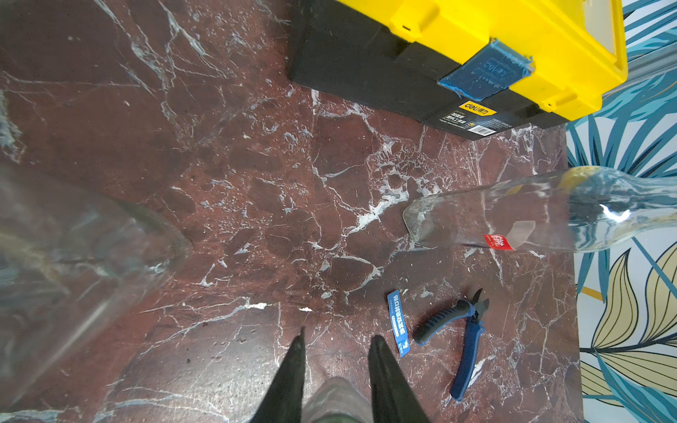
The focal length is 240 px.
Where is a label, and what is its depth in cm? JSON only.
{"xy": [400, 332], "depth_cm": 31.9}
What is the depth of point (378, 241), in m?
0.316
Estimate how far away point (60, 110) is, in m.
0.193
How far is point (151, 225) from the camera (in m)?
0.213
